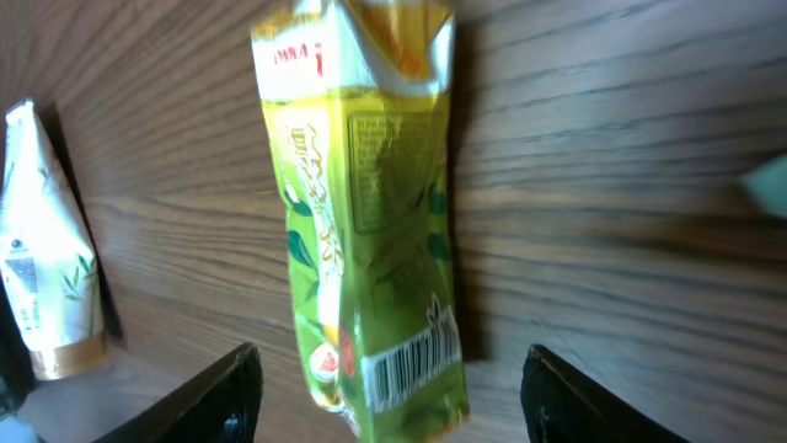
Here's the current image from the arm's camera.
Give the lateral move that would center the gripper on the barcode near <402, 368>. Right by 4 mm
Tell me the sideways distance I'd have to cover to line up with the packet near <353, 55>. Left by 9 mm
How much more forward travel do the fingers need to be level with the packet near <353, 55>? 32 mm
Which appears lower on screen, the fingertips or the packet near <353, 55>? The fingertips
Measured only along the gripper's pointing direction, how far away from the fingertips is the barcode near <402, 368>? 17 mm
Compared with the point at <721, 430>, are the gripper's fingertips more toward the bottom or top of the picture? Top
